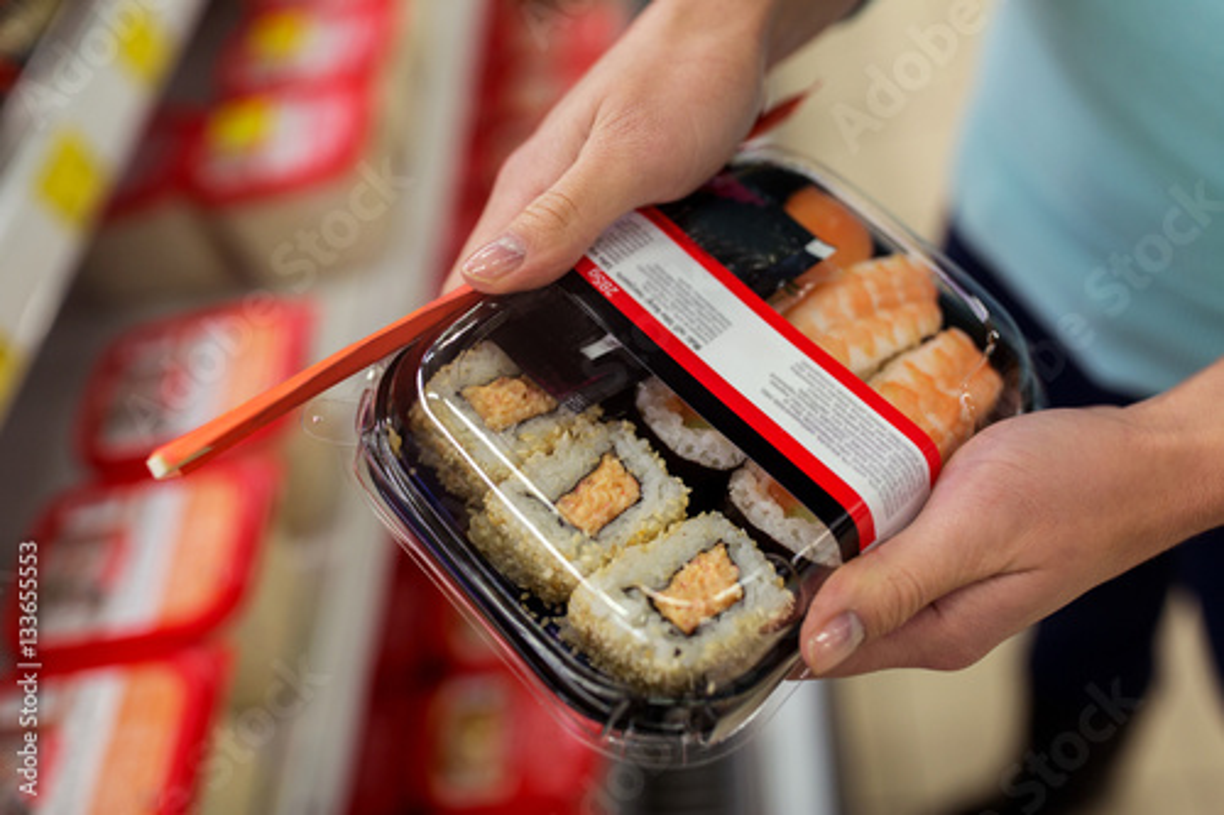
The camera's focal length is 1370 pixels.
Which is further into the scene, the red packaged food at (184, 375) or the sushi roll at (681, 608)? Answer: the red packaged food
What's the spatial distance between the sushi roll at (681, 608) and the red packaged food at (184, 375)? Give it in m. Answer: 0.387 meters
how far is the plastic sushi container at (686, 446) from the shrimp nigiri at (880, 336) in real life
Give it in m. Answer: 0.078 meters
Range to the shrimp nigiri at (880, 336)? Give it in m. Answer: 0.418 meters
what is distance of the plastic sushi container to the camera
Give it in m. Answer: 0.383 meters
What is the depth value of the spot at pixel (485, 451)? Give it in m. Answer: 0.379 meters
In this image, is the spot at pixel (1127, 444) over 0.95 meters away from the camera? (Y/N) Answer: N
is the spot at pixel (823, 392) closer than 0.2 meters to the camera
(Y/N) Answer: N
